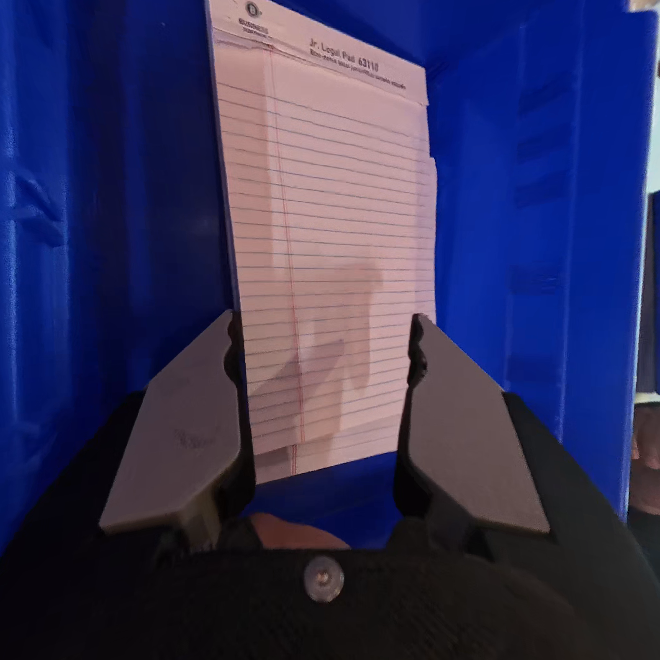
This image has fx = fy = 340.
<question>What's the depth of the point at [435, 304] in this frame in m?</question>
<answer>0.208 meters</answer>
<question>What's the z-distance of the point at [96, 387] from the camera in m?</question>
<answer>0.124 meters</answer>
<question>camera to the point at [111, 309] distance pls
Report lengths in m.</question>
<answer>0.126 meters</answer>
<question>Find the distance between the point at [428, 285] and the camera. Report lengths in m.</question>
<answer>0.205 meters</answer>
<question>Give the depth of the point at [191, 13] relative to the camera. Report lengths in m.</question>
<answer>0.140 meters</answer>
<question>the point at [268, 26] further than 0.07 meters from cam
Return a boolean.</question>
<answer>true</answer>
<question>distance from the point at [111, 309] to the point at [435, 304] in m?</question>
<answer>0.169 meters</answer>
